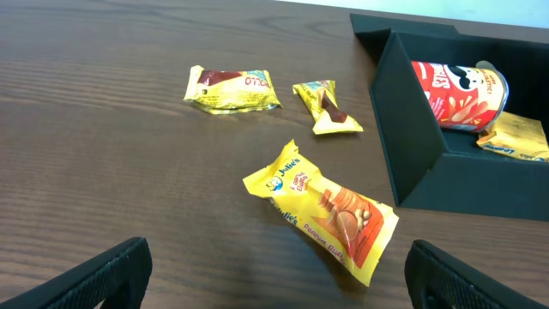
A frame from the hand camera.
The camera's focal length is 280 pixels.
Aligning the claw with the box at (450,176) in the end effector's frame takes 13.3 cm right and 3.5 cm down.
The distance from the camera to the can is 27.1 cm.
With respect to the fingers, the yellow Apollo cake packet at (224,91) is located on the left.
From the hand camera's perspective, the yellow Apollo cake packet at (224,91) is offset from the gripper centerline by 0.2 cm up.
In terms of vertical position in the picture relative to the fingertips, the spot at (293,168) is further up.
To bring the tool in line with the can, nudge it right.
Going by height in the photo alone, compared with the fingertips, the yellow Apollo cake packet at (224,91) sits higher.
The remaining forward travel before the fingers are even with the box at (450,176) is 11.1 cm.
